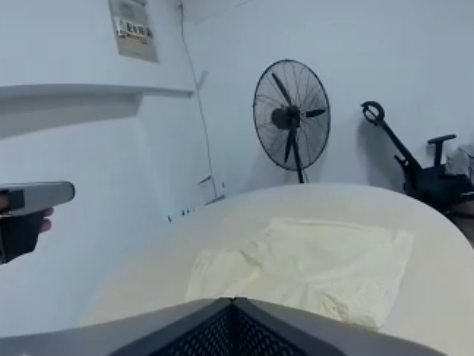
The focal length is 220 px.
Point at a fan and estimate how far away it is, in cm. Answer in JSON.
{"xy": [291, 104], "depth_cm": 145.2}
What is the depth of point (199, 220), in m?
0.866
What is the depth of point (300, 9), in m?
1.482
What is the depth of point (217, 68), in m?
1.827
